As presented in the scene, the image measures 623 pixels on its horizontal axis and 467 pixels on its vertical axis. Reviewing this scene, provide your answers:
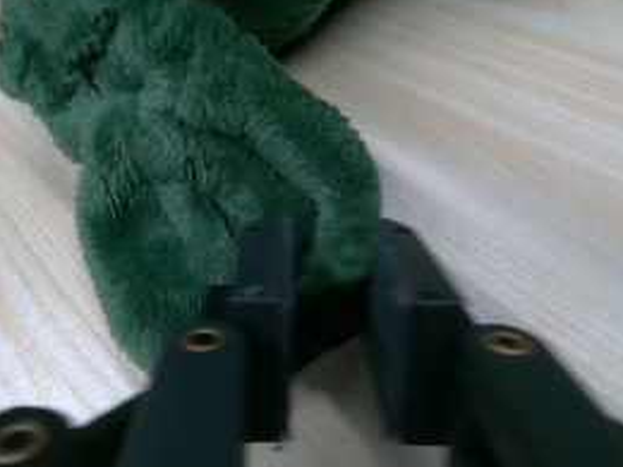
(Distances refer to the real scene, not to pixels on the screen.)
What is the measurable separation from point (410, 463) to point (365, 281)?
0.136ft

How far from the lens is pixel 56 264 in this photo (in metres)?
0.14

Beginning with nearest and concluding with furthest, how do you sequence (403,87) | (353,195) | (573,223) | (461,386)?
1. (461,386)
2. (353,195)
3. (573,223)
4. (403,87)

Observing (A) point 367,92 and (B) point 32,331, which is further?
(A) point 367,92

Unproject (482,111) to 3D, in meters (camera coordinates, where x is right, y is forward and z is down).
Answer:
(0.045, 0.141, -0.033)

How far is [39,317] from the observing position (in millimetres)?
129

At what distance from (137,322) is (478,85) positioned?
0.359 feet

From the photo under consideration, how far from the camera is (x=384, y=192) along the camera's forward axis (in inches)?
5.26

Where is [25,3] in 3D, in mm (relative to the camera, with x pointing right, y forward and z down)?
(-64, 110, -51)

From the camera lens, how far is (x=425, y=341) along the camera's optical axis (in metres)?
0.07

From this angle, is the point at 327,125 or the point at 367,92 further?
the point at 367,92

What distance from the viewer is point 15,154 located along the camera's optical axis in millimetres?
156

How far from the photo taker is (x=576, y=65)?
0.472 feet

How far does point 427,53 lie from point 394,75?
0.48 inches

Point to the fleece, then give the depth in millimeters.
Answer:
(185, 111), 94 millimeters

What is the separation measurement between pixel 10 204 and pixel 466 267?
0.419 feet

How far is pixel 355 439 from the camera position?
0.355ft

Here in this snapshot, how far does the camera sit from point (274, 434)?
76mm
